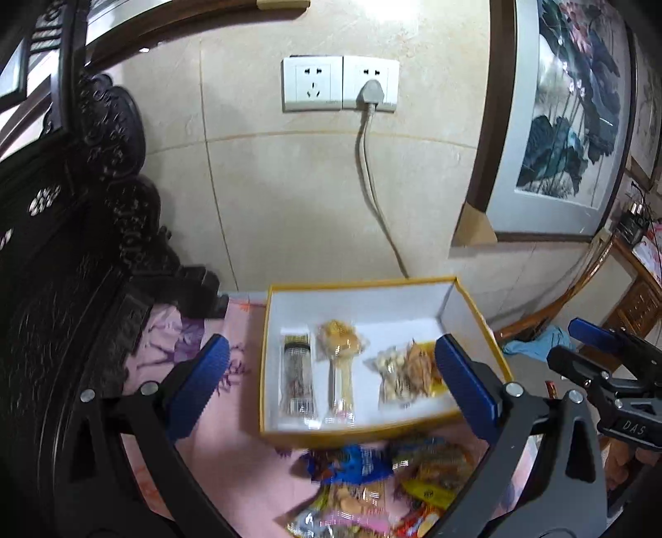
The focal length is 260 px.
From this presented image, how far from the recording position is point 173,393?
0.065 metres

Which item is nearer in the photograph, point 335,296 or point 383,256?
point 335,296

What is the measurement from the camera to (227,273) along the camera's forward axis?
51.3 cm

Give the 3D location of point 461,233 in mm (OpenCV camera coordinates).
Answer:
(272, -63, 479)

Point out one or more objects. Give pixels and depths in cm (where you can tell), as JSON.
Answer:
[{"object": "dark striped packet", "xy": [296, 373], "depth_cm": 38.2}, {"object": "round yellow biscuit", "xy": [337, 344], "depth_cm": 39.9}, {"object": "plug", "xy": [372, 88], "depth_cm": 30.1}, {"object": "framed painting", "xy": [571, 115]}]

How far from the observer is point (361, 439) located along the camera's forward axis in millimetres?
254

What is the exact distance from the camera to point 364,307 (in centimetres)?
43.8

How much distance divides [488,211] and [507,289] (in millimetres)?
387

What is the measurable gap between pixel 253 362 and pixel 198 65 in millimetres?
500

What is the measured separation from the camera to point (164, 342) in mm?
409

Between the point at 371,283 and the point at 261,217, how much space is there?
0.735ft

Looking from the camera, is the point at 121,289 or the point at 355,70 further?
the point at 121,289

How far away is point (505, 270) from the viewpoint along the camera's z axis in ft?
1.977

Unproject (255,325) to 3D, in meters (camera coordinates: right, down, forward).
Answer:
(-0.146, 0.120, 0.474)

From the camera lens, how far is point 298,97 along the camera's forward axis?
31.4 cm

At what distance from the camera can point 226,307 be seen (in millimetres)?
478

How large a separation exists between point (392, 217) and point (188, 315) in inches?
17.93

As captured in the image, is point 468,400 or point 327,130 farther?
point 327,130
